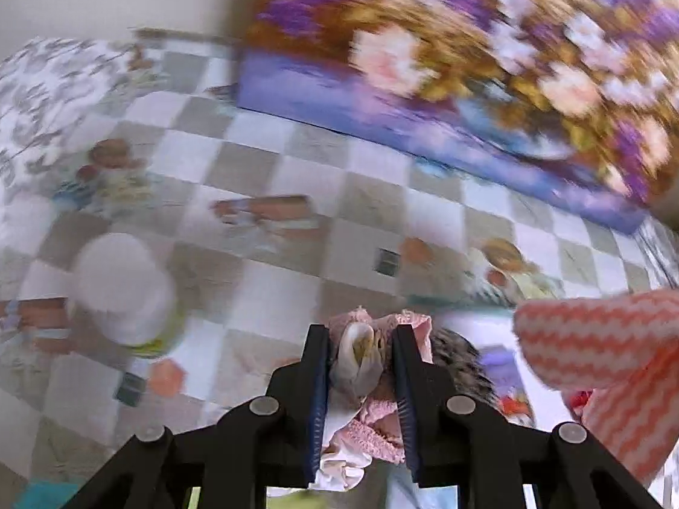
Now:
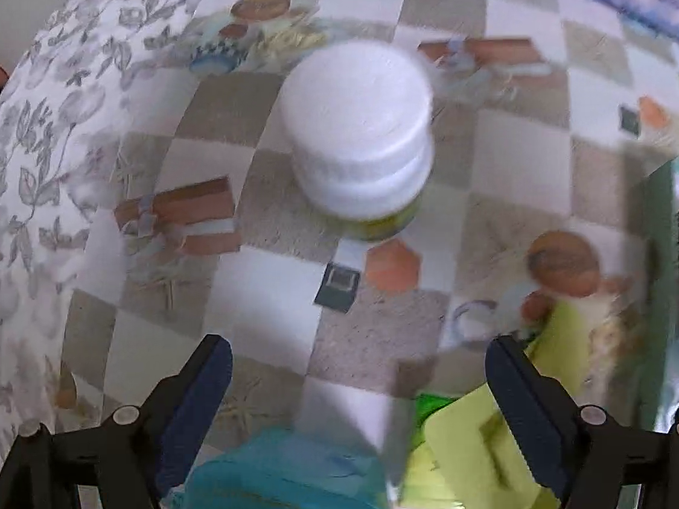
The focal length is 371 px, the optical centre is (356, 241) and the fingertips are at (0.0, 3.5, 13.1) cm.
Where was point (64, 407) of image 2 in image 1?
out of view
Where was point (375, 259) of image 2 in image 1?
[155, 371]
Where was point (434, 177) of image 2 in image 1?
[204, 314]
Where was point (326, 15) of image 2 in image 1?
[154, 170]
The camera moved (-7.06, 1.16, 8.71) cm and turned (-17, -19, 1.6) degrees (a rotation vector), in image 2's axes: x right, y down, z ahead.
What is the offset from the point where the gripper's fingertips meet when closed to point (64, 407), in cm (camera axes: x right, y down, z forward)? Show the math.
Same point in image 1: out of view, so can't triangulate
Estimated depth ≈ 19.1 cm
Right of the camera ≈ -21.8 cm
Down from the camera ≈ 12.5 cm
Offset = (right, down, depth) - fingertips = (-21.8, 12.5, 19.1) - (0.0, 3.5, 13.1) = (-21.8, 9.0, 6.0) cm
Between the fingers? no
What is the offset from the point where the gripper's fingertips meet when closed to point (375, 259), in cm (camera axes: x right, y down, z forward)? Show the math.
Same point in image 1: (155, 371)
Lens distortion: too large to triangulate
Estimated depth ≈ 20.4 cm
Right of the camera = (x - centre x) * depth / focal length = (375 - 356) * 20.4 / 371 = 1.0 cm
Down from the camera = (y - centre y) * depth / focal length = (259 - 241) * 20.4 / 371 = 1.0 cm
Offset = (right, down, depth) - fingertips = (1.0, 1.0, 20.4) - (0.0, 3.5, 13.1) = (1.0, -2.5, 7.3) cm
Between the fingers? no
